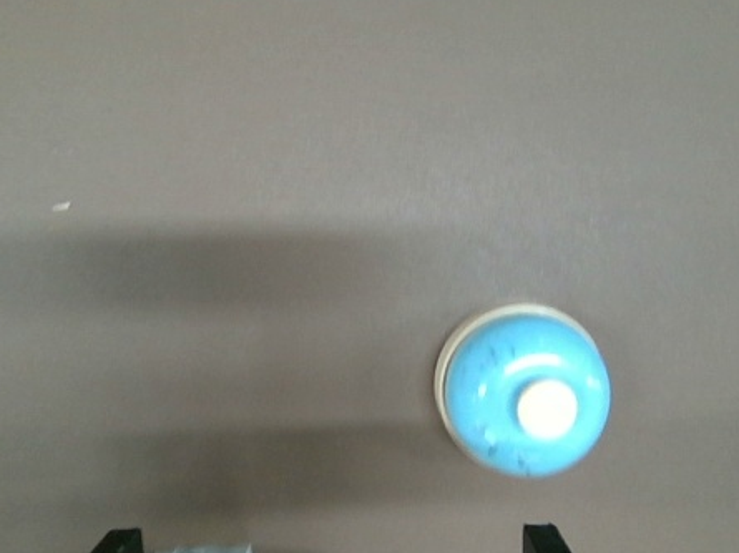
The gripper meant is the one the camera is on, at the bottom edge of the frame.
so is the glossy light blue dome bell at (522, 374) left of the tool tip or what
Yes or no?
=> no
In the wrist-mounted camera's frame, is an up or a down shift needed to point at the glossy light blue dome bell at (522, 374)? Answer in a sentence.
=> To be aimed dead at the glossy light blue dome bell at (522, 374), I should move in my camera view up.
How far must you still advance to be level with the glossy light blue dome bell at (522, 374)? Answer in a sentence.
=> Looking down the gripper's axis, the fingertips are behind the glossy light blue dome bell at (522, 374) by 0.057 meters.
